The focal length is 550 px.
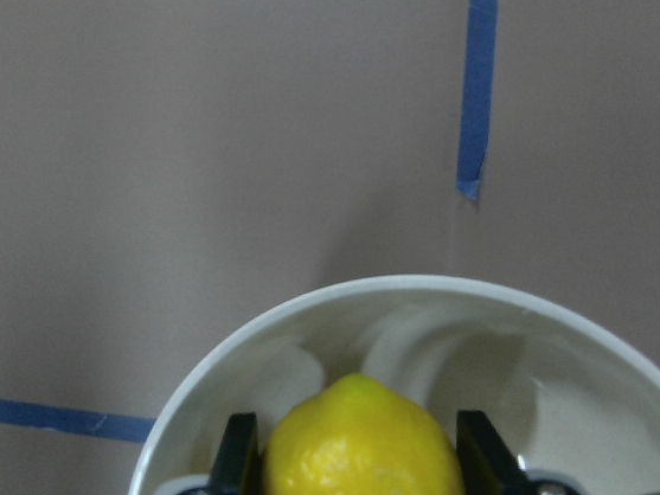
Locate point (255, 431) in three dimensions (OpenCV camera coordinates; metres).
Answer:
(-0.020, 0.050, 0.149)

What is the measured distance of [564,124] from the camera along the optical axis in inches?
7.45

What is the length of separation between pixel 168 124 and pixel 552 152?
14.2cm

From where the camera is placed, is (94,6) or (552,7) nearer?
(552,7)

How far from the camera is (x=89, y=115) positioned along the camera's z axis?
220mm

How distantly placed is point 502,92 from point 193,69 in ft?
0.379

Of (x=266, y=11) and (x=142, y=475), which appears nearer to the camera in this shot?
(x=142, y=475)

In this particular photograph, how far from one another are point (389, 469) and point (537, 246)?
0.098 metres

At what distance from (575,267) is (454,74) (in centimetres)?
7.9

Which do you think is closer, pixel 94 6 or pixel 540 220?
pixel 540 220

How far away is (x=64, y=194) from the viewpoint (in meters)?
0.222

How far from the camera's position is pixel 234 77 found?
209 millimetres

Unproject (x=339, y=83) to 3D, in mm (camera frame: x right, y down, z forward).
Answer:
(3, -60, 202)

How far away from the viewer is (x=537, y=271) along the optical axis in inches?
7.51

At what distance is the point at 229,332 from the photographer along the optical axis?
0.692 feet

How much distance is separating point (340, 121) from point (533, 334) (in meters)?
0.101

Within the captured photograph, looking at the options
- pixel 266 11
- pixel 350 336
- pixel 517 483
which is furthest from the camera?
pixel 266 11

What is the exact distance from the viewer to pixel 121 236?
8.59 inches

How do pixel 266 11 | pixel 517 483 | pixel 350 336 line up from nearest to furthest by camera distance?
1. pixel 517 483
2. pixel 350 336
3. pixel 266 11

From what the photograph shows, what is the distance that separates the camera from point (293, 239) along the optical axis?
0.676ft

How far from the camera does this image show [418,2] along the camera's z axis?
197 mm

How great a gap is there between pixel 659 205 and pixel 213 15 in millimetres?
173

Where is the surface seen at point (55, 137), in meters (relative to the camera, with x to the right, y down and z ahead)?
(-0.113, -0.045, 0.223)
